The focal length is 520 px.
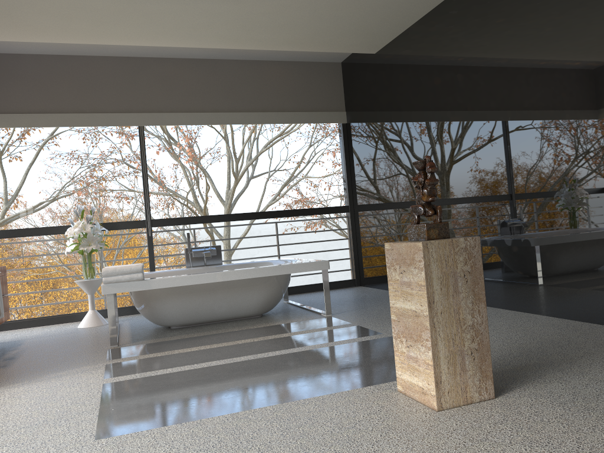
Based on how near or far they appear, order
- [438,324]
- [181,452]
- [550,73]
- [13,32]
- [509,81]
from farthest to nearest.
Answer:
1. [13,32]
2. [509,81]
3. [550,73]
4. [438,324]
5. [181,452]

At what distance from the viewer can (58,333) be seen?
5108 millimetres

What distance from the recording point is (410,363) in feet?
7.58

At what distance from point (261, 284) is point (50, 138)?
14252mm

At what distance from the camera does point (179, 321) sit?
15.4 ft

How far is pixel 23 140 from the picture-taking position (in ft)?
25.6

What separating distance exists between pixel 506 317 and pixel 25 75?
5456 mm

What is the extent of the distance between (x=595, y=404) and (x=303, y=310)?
336 cm

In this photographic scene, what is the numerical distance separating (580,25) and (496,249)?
70.8 inches

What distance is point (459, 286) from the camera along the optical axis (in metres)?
2.20

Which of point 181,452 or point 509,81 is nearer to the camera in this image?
point 181,452

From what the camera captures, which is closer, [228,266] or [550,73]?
[550,73]

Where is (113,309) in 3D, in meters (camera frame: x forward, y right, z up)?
(4.17, -1.50, -0.71)

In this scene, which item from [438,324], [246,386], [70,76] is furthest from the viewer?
[70,76]

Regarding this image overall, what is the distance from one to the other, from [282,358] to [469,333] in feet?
4.61

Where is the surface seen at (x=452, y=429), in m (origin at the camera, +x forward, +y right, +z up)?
(1.95, 0.56, -0.78)

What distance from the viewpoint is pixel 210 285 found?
463 centimetres

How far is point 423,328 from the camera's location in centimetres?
219

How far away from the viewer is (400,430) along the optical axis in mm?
1983

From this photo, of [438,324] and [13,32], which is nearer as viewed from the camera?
[438,324]

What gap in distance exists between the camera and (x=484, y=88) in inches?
172

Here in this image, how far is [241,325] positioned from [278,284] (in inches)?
20.4

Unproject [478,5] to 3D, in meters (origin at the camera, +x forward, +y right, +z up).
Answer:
(4.36, 1.47, 1.80)
